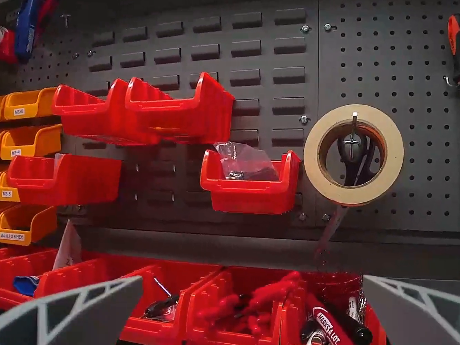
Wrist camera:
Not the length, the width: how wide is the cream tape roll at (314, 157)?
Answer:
11.5 centimetres
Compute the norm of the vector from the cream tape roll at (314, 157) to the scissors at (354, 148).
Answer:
8.0 centimetres
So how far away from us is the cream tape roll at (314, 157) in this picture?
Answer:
40.4 centimetres
